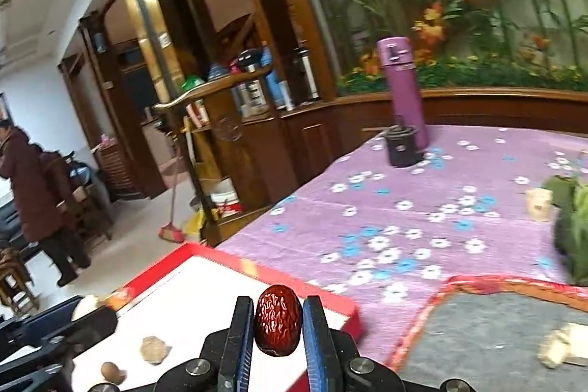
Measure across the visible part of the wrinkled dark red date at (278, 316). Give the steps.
Physical size ≈ 2.8 cm
Opposite edges: (278, 284), (278, 357)
Apparent size = 357 − 284 = 73 px
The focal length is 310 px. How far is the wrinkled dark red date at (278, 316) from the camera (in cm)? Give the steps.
Depth = focal length × physical size / apparent size = 310 × 2.8 / 73 = 11.9 cm
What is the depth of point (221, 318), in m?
0.298
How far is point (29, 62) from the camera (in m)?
3.293
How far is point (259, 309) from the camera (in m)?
0.116
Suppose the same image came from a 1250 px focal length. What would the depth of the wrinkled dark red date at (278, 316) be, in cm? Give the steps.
Depth = focal length × physical size / apparent size = 1250 × 2.8 / 73 = 47.9 cm
